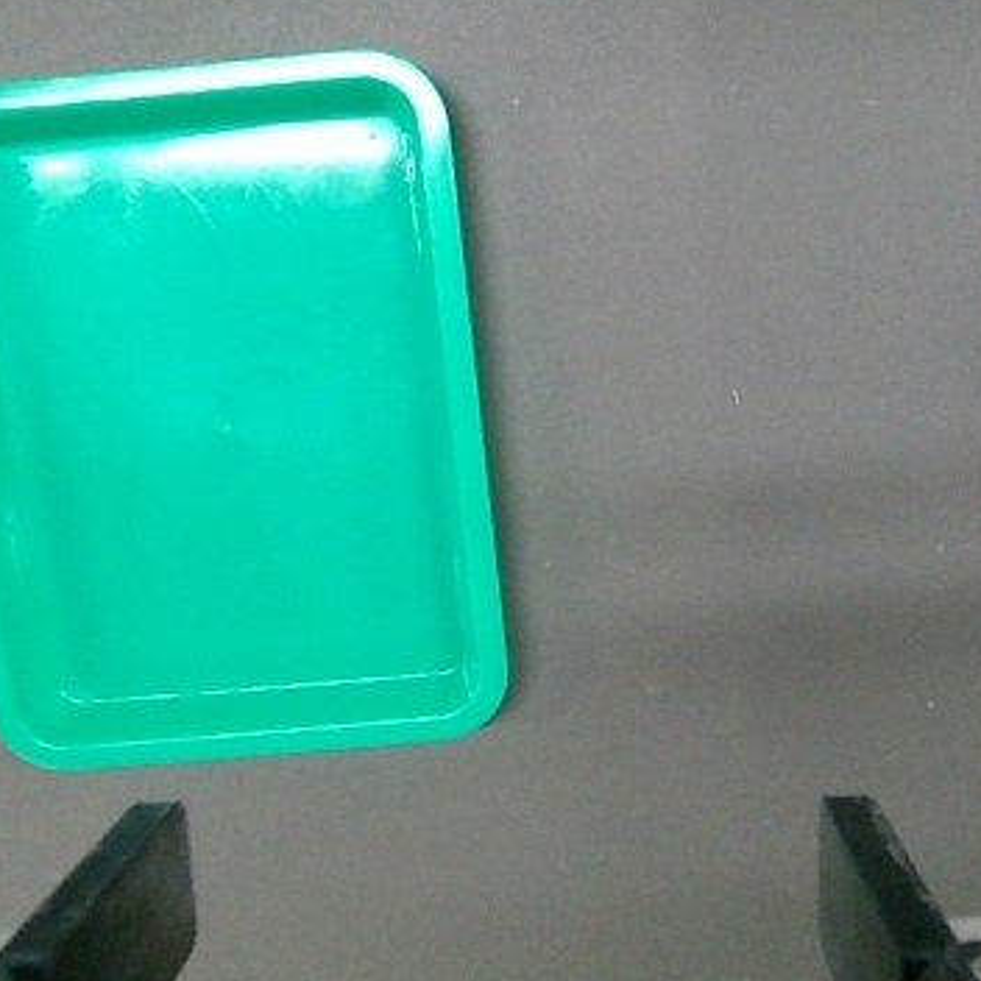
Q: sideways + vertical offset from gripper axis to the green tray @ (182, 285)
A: 18.2 cm left, 11.7 cm up
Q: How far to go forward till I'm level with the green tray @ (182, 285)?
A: roughly 37.0 cm
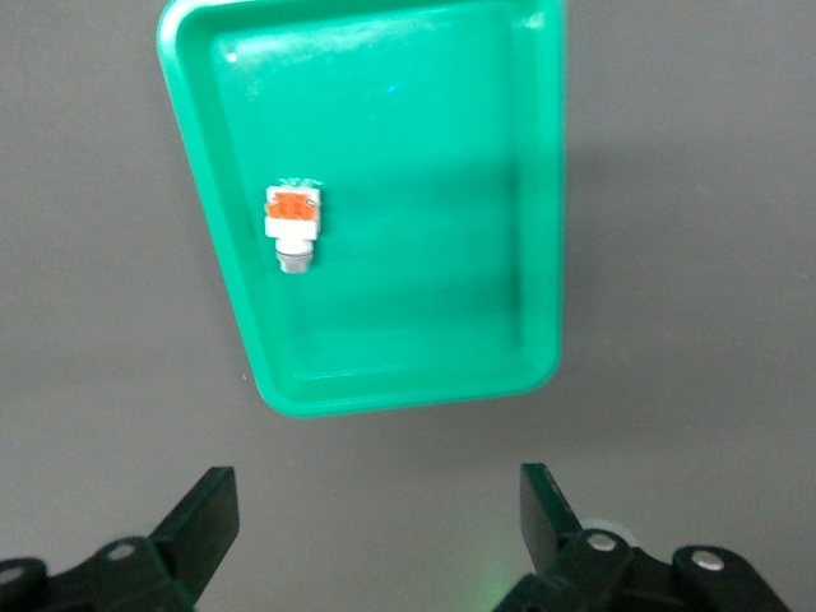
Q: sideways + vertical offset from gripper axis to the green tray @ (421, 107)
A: 1.7 cm right, 19.4 cm up
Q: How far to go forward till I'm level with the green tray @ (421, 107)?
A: roughly 21.7 cm
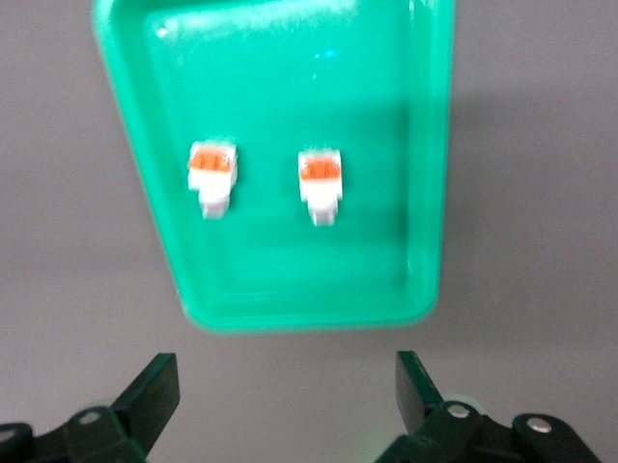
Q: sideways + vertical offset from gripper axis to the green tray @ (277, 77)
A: 1.9 cm left, 18.2 cm up
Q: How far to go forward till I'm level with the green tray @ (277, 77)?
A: roughly 16.8 cm
